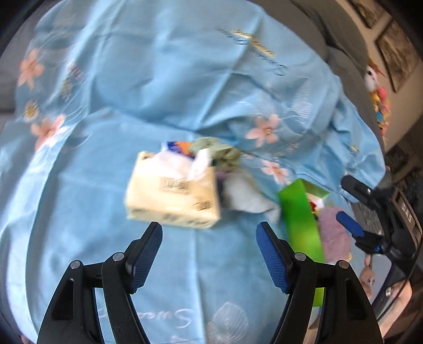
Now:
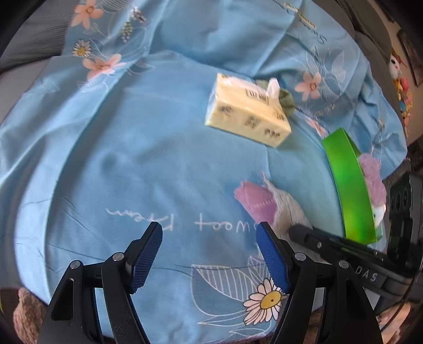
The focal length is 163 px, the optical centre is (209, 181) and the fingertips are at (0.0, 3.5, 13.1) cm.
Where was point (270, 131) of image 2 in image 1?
[193, 222]
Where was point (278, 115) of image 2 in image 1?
[202, 204]
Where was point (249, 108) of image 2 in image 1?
[161, 207]
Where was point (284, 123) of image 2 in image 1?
[210, 211]
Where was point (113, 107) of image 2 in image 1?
[51, 200]
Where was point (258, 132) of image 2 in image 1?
[181, 223]
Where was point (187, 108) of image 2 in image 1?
[113, 196]
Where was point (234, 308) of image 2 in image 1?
out of view
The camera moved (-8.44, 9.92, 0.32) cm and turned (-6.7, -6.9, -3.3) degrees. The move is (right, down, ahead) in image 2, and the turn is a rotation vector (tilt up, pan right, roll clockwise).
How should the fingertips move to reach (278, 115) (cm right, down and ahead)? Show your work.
In image 1: (202, 204)
Lens distortion: too large to triangulate
Depth by eye ≈ 20.6 cm
Right of the camera ≈ 9.8 cm
Down from the camera ≈ -9.4 cm
Offset = (right, down, depth) - fingertips = (9.8, -9.4, 20.6) - (0.0, 3.5, 13.1) = (9.8, -12.9, 7.5) cm
Would closing now pinch that exact spot? no
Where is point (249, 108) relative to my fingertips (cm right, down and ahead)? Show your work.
In image 1: (161, 207)
Lens distortion: too large to triangulate
Depth by eye ≈ 19.2 cm
Right of the camera ≈ 5.1 cm
Down from the camera ≈ -9.4 cm
Offset = (right, down, depth) - fingertips = (5.1, -9.4, 19.2) - (0.0, 3.5, 13.1) = (5.1, -12.9, 6.1) cm
Would closing now pinch that exact spot? no
